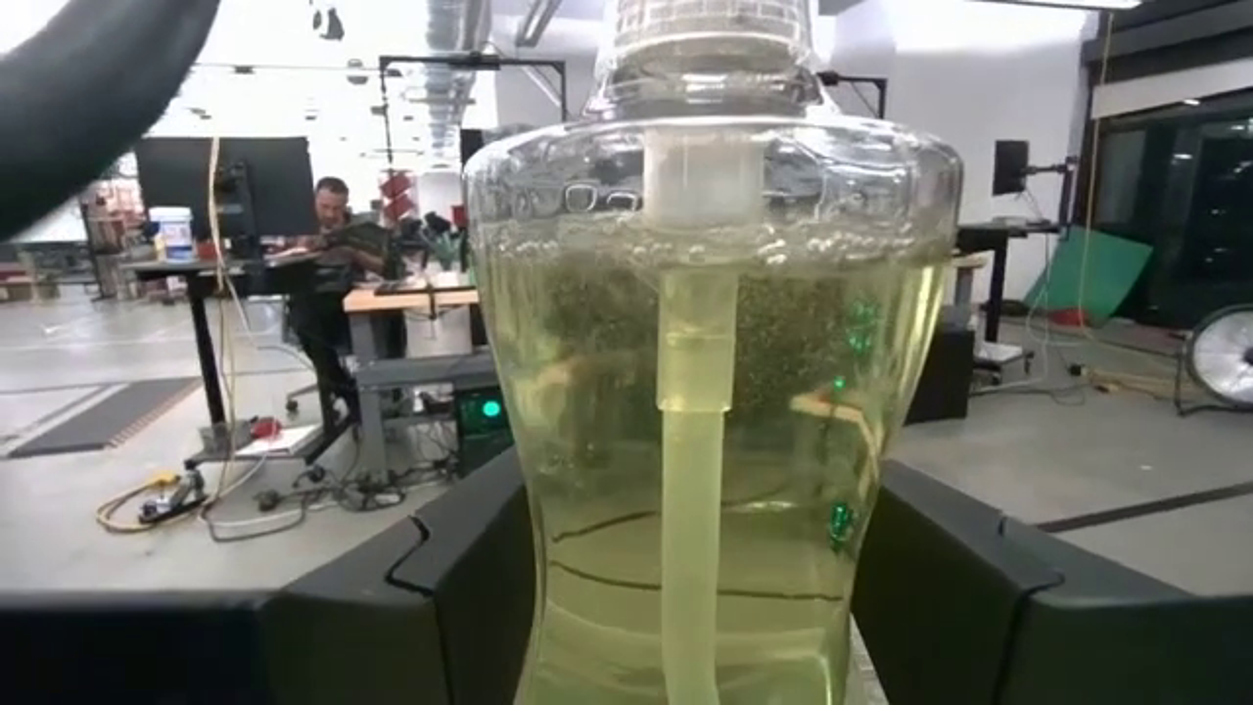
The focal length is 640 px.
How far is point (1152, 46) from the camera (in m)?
4.20
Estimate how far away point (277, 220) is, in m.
2.90
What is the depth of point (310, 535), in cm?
243.3
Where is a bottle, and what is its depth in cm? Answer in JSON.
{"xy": [715, 226], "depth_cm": 7.2}
